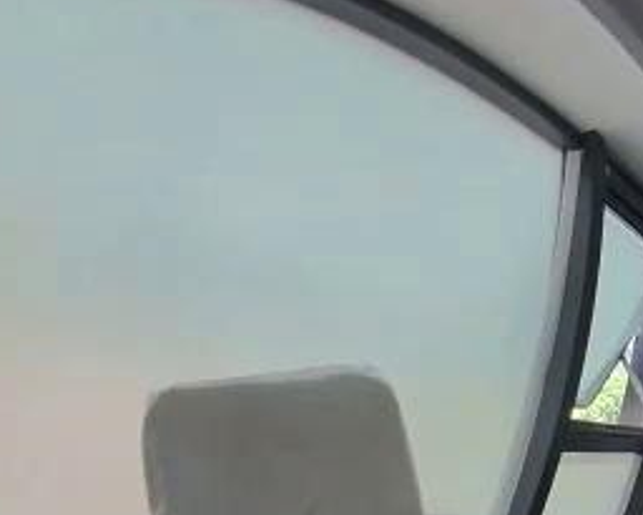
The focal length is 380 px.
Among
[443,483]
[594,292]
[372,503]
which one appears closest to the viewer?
[372,503]

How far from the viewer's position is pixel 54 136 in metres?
0.606

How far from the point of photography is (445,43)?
2.820 ft

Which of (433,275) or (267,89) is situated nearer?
(267,89)

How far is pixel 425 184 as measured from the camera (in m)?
0.885

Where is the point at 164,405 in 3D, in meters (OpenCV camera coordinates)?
(-0.039, 0.036, 0.083)

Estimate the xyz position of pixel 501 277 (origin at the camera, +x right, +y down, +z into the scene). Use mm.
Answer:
(466, 41, 947)

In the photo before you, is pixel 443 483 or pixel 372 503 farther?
pixel 443 483

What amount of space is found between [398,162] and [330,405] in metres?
0.838

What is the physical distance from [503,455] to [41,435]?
112.4 centimetres

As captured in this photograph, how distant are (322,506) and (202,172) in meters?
0.707

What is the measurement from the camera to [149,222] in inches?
25.80

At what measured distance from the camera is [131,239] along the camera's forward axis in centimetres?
64.0

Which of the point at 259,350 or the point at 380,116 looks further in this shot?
the point at 380,116

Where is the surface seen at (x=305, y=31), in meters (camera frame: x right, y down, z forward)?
(-0.030, -0.509, 0.817)

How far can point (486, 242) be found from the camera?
0.938 metres

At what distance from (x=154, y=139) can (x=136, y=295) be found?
294 millimetres

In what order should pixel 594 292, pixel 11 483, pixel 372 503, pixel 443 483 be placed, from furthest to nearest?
pixel 594 292
pixel 443 483
pixel 11 483
pixel 372 503

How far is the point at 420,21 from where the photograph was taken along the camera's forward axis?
835 millimetres

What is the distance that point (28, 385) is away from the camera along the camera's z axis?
53.6 cm

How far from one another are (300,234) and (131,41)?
20.45 inches

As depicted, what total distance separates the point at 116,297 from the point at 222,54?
1.738 feet

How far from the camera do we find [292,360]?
721 millimetres
